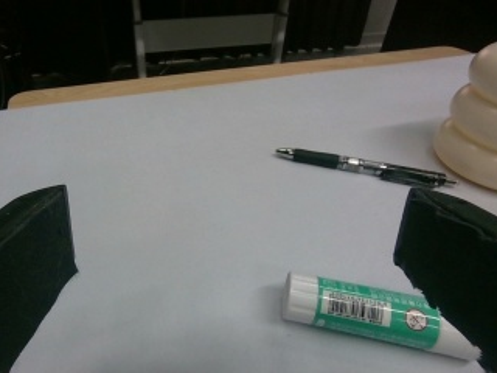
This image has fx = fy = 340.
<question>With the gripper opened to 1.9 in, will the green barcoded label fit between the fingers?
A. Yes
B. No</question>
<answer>A</answer>
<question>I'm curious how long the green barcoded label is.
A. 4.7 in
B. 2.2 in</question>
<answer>B</answer>
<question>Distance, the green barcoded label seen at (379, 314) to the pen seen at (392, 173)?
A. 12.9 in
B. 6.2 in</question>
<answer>B</answer>
